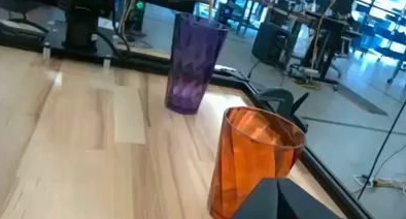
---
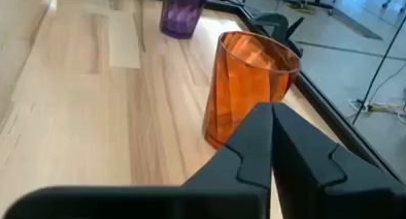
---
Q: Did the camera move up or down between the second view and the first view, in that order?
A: up
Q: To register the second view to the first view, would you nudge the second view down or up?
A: down
